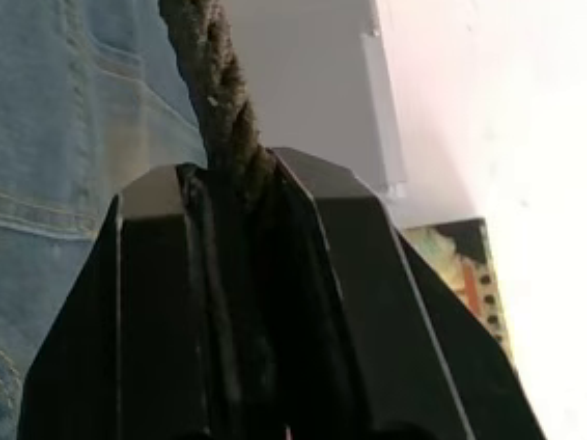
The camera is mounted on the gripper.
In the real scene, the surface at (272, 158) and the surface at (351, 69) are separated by 51.9 centimetres, point to point.
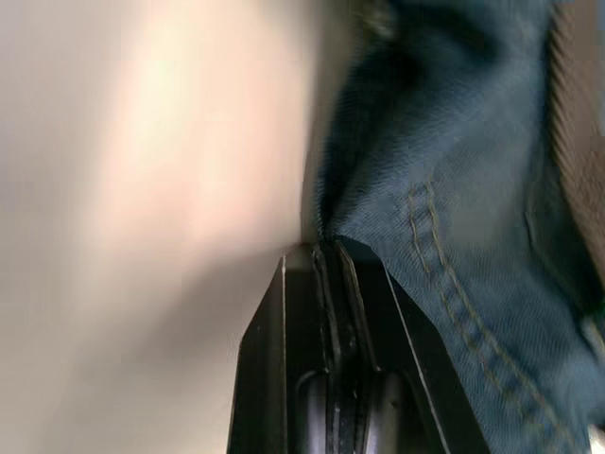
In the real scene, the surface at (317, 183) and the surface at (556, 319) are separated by 10.1 centimetres, point to point.
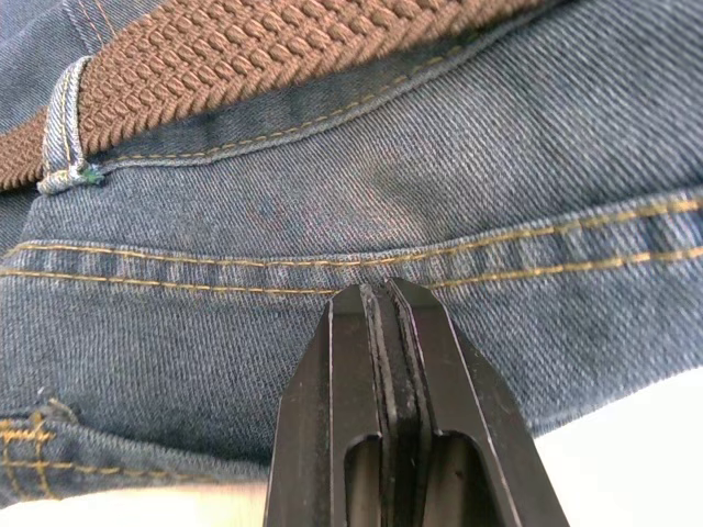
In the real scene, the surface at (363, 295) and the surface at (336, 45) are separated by 5.3 centimetres, point to point.
